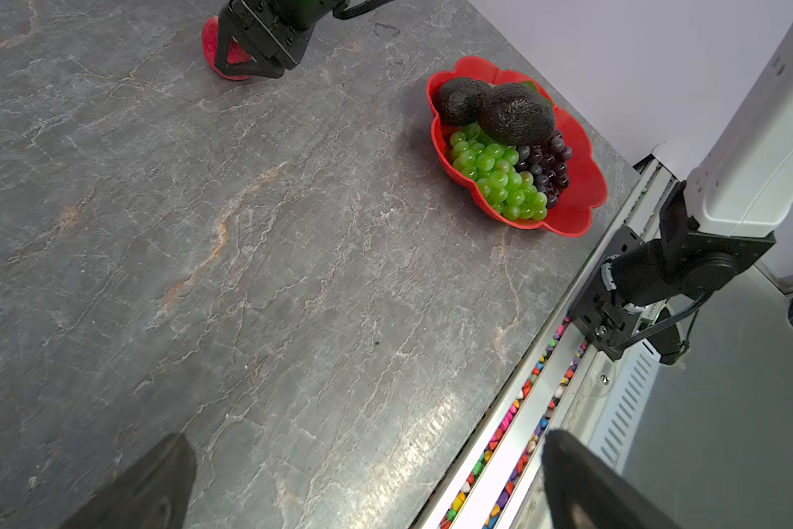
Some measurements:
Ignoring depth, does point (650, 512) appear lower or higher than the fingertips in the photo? lower
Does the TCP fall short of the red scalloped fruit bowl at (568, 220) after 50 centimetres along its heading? no
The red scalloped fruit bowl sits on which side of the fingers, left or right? right
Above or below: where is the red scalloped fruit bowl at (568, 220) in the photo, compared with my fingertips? above
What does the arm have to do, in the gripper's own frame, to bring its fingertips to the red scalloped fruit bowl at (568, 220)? right by 25.4 centimetres, down by 6.6 centimetres and forward by 32.6 centimetres
